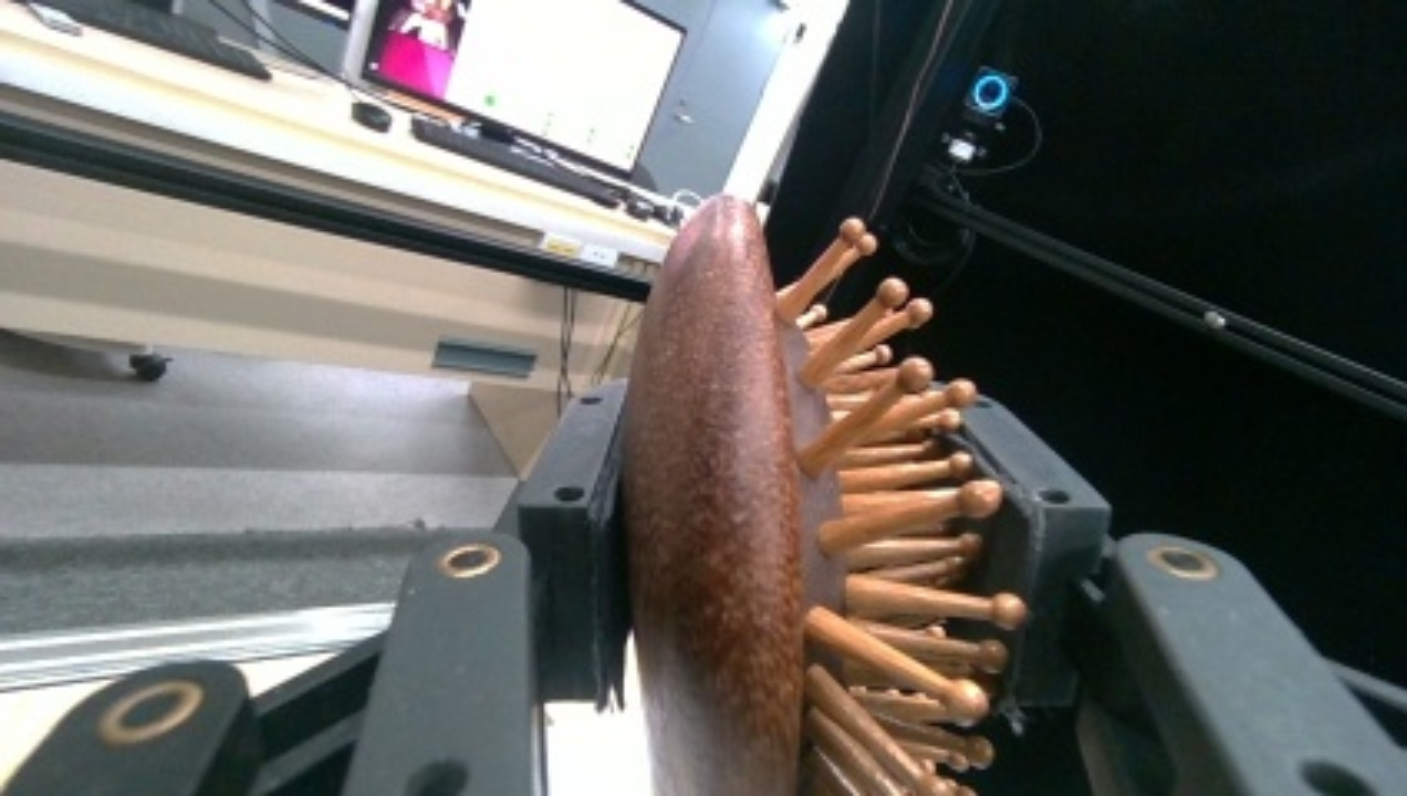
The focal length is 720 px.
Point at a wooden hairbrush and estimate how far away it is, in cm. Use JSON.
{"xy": [754, 664], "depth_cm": 6.6}
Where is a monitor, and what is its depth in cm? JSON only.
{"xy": [545, 67], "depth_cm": 154.7}
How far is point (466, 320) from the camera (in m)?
1.41
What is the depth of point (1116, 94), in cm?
114.0
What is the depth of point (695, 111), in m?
4.57
